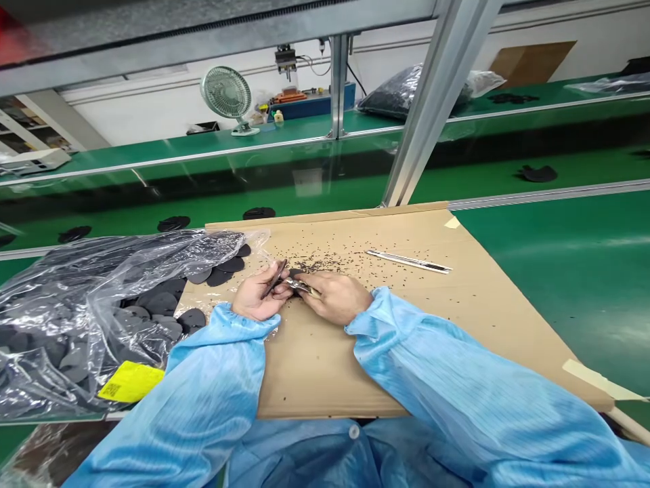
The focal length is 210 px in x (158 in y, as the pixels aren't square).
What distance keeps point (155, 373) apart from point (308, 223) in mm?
423

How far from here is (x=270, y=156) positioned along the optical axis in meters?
1.230

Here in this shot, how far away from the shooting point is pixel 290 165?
136.4 centimetres

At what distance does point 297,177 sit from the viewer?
1.353m

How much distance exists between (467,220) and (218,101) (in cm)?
110.0

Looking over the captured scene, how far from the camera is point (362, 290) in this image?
0.989ft

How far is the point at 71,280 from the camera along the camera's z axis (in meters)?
0.336

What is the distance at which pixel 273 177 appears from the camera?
1.379 m

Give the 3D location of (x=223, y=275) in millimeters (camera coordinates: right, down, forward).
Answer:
(-201, 82, 396)

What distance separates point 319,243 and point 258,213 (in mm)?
211

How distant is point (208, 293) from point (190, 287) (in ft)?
0.135

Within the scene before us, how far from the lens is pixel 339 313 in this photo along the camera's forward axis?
281 mm

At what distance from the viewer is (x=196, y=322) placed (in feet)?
1.085

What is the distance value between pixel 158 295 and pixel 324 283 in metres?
0.309

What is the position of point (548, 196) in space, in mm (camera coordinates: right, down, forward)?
(460, -134, 529)

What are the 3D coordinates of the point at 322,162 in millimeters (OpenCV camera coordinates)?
(-27, -784, 1556)

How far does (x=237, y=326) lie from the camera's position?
0.244m
